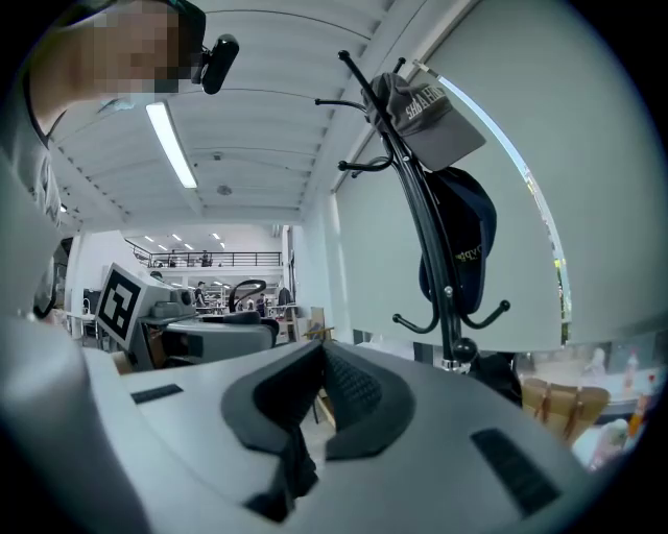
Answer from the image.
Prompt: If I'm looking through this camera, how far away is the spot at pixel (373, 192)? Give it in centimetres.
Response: 132.1 centimetres, roughly.

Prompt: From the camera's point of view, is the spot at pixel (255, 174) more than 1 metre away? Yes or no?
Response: Yes

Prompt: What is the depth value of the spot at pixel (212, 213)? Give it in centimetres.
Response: Approximately 244.0 centimetres.

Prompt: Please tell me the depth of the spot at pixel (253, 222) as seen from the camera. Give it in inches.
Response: Approximately 108.5 inches.

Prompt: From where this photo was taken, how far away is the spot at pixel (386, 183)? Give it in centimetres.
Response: I'd estimate 114.6 centimetres.

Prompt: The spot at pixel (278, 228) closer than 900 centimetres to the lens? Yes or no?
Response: Yes

